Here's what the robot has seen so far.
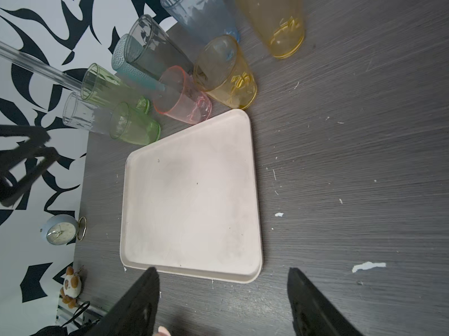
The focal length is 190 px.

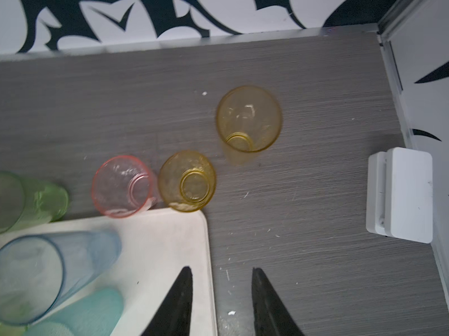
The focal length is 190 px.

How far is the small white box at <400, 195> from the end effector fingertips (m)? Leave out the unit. 0.359
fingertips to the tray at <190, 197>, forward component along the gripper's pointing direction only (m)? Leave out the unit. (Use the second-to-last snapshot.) 0.254
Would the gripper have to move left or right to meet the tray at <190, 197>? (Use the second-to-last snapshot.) left
